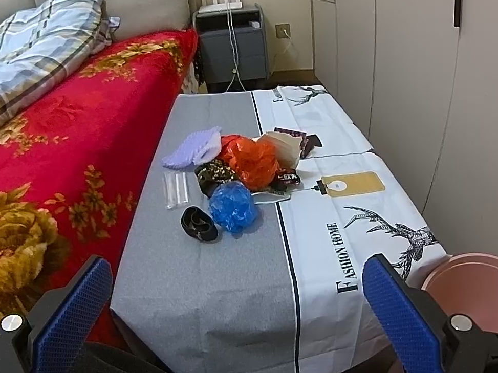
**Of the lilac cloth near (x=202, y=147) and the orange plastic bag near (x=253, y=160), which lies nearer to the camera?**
the orange plastic bag

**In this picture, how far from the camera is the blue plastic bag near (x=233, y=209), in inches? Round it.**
18 inches

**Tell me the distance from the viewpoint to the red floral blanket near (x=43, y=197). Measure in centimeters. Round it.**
37 centimeters

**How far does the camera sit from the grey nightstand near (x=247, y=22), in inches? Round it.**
58 inches

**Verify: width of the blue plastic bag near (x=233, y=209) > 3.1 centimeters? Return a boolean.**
true

